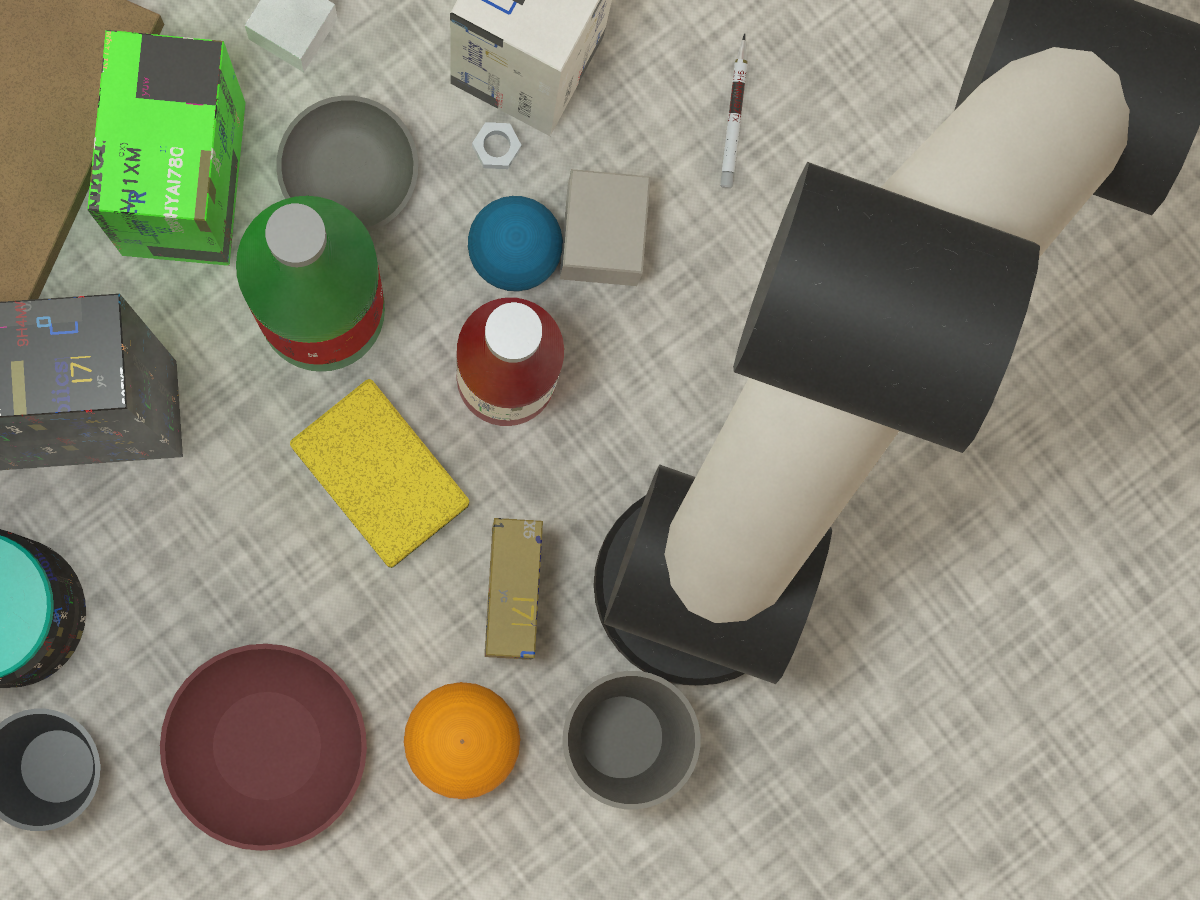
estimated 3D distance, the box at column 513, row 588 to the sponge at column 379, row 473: 0.12 metres
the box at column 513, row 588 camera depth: 1.72 metres
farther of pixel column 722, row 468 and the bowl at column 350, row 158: the bowl at column 350, row 158
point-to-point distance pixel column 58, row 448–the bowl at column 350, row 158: 0.27 metres
